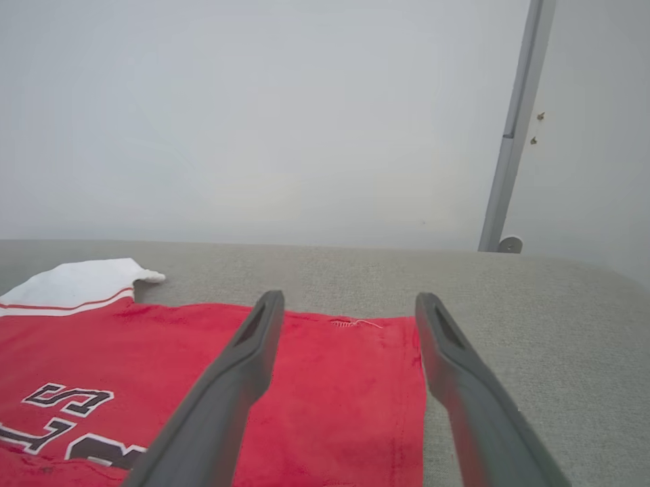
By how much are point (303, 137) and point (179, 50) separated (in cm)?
20.8

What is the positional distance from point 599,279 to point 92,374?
488mm

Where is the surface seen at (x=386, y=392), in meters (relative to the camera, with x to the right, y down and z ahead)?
(0.045, 0.108, 0.239)

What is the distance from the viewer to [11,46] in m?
0.49

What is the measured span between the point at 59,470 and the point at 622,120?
0.72 meters

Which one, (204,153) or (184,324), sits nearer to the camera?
(184,324)

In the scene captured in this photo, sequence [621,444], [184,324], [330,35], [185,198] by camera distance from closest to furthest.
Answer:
1. [621,444]
2. [184,324]
3. [330,35]
4. [185,198]

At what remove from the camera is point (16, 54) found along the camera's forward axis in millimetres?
503

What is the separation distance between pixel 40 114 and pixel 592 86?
2.815 feet

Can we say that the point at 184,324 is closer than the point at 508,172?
Yes

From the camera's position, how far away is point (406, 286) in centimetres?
34.1

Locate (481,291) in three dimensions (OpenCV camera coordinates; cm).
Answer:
(15.7, 4.9, 32.7)

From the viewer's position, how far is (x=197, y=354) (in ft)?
0.92

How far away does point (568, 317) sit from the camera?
0.951 ft

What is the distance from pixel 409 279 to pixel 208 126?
1.312 ft

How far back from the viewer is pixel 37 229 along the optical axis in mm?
686

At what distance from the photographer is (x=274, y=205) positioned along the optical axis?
1.949 feet

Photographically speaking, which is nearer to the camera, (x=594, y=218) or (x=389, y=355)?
(x=389, y=355)

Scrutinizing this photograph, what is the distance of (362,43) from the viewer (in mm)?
426

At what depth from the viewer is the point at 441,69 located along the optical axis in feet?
1.40

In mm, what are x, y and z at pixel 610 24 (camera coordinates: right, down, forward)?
(364, -281, 387)

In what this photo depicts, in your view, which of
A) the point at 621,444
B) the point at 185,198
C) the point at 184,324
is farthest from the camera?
the point at 185,198

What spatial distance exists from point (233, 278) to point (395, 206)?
306 mm
